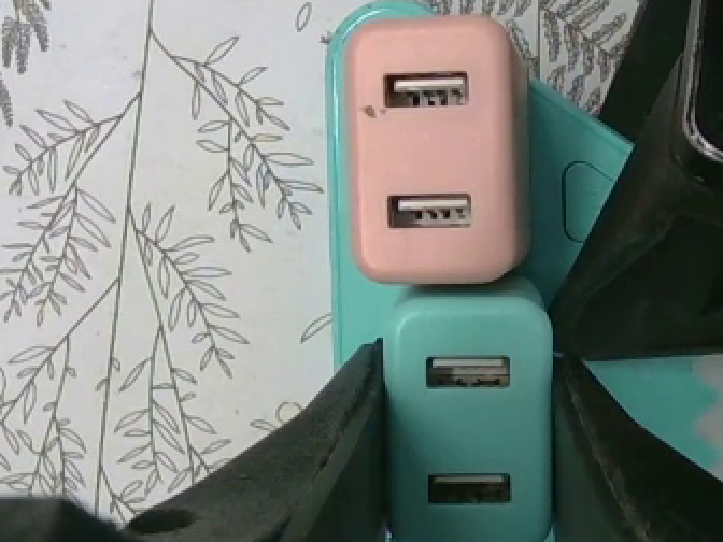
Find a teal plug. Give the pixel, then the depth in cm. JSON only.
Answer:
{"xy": [470, 448], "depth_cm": 12.5}

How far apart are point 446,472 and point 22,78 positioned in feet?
0.461

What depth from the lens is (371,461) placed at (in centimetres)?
9.7

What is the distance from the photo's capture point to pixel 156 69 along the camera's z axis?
0.204m

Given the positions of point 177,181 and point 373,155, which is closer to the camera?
point 373,155

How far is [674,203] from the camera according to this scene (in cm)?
9.2

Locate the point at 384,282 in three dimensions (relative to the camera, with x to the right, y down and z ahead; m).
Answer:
(0.004, 0.002, 0.128)

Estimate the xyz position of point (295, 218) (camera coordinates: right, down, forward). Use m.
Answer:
(-0.015, -0.013, 0.205)

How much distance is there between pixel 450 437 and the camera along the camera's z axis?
12.5cm

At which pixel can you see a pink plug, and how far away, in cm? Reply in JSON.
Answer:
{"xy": [431, 153], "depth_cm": 12.4}

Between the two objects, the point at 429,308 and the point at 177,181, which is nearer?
the point at 429,308

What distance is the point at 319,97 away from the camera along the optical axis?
20.3cm

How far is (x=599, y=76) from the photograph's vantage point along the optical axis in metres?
0.200

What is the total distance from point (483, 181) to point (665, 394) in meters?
0.069

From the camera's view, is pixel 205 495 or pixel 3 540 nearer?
pixel 3 540

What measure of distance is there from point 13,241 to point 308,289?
0.068m

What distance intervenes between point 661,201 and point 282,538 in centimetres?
5.6

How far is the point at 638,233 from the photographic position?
106 millimetres

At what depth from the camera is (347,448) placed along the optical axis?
0.323ft
